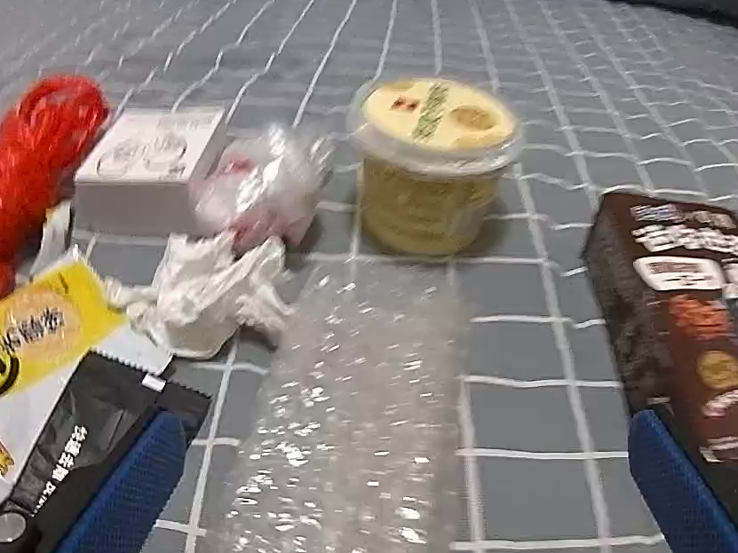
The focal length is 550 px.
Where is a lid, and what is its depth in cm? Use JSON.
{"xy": [435, 125], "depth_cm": 25.1}
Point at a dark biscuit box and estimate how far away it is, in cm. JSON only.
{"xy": [707, 338], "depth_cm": 20.0}
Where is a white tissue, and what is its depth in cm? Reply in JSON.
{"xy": [203, 294], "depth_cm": 20.8}
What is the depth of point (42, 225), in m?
0.260
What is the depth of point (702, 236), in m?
0.250
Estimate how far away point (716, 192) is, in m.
0.359
